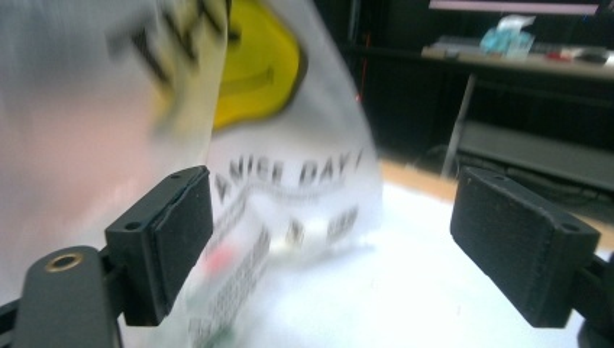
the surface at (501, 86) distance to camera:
145 cm
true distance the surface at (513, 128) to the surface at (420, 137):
47 cm
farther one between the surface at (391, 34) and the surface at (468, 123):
The surface at (391, 34)
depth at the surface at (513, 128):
147 cm
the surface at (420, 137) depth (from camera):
183 cm
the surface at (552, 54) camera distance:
109 cm
